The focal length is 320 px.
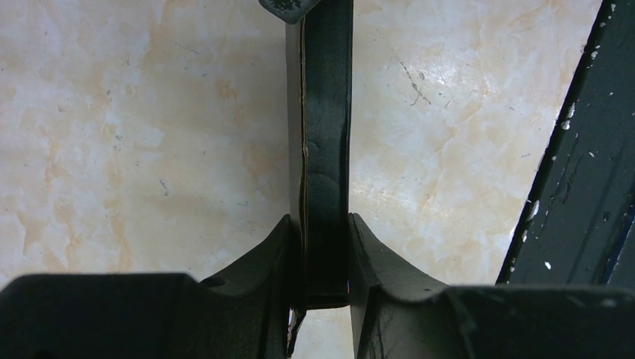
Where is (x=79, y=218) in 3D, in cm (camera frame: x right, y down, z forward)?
(-15.7, 2.5, 20.7)

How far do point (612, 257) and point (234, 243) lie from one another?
25.4 cm

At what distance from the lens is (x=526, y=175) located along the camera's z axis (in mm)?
211

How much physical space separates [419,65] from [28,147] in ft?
0.824

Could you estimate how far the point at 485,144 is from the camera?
0.684 ft

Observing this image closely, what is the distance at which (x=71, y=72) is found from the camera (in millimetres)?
197

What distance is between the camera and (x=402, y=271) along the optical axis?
0.086 metres

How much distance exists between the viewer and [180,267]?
212mm

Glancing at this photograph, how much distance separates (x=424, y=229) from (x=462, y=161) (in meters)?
0.050

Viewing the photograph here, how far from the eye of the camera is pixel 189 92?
7.89 inches

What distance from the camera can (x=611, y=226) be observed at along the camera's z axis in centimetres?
21.4

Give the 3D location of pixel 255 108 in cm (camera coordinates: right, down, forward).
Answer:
(-4.2, -4.4, 20.3)

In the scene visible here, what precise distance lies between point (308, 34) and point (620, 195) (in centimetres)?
23.4

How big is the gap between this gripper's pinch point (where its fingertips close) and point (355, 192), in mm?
65

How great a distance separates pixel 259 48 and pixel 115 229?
0.148 m

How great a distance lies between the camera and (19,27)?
0.194 m

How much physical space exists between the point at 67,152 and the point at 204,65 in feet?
0.338

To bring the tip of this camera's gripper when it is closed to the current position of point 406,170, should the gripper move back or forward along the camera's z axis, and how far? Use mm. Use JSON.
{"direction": "forward", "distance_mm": 60}

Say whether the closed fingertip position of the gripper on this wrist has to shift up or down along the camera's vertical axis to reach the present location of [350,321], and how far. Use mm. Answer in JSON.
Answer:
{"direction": "down", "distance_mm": 78}

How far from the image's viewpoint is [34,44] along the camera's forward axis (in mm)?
195

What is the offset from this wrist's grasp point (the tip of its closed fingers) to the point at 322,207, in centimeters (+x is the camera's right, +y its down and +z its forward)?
(0.0, -0.9, -2.5)

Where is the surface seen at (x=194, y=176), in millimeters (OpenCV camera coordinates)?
(-82, -2, 206)
